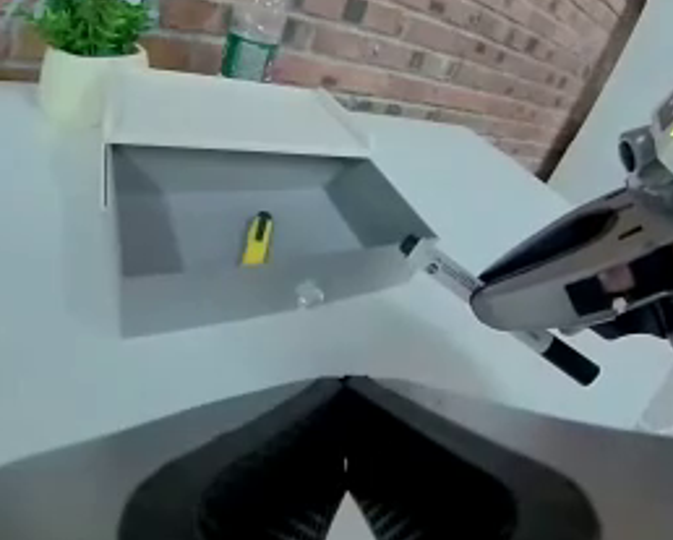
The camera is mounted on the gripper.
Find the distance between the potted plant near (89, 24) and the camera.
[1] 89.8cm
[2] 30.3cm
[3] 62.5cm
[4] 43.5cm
[2] 30.3cm
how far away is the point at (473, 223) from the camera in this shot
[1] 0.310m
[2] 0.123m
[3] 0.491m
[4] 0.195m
[3] 0.491m
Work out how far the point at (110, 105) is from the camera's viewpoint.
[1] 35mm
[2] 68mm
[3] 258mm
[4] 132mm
[3] 258mm
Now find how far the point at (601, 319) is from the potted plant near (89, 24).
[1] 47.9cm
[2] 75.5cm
[1] 47.9cm
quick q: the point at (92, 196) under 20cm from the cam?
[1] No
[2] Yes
[1] No
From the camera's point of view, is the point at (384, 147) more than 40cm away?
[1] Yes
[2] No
[1] Yes
